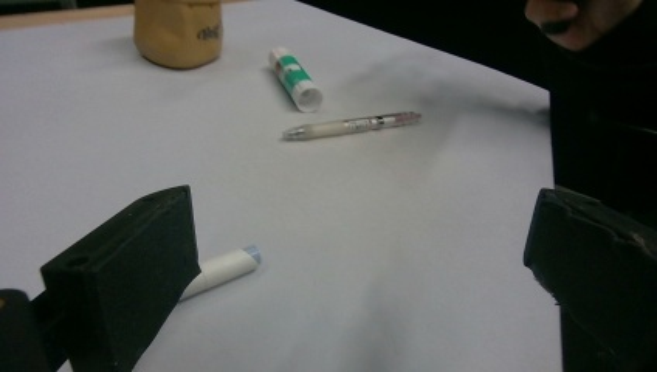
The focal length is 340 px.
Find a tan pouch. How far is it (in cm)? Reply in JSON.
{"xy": [178, 27], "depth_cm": 30.0}
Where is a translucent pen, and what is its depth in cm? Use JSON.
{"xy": [371, 123], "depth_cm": 30.2}
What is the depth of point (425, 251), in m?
0.202
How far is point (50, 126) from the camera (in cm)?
22.3
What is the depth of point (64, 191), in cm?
18.3
